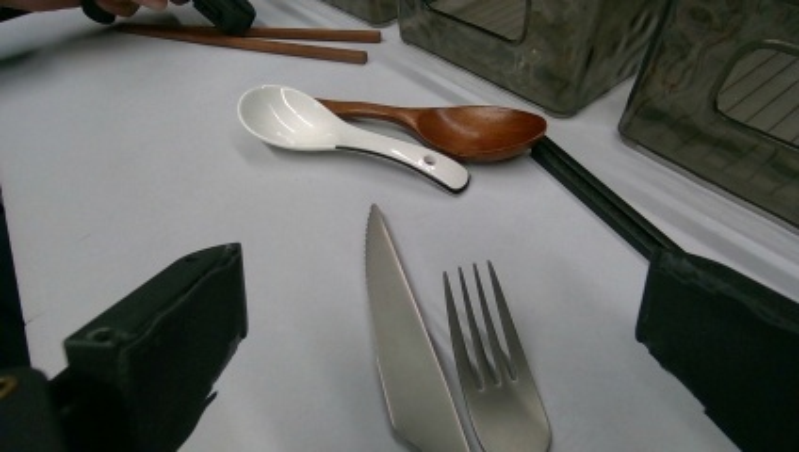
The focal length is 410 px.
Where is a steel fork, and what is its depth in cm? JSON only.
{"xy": [498, 385], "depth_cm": 13.5}
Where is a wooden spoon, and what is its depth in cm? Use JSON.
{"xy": [481, 134], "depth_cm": 20.0}
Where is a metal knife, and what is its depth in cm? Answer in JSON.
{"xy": [424, 422], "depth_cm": 12.8}
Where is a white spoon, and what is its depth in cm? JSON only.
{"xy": [283, 117], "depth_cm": 23.0}
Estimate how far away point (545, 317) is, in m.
0.15
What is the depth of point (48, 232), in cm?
20.8
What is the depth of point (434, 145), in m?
0.20
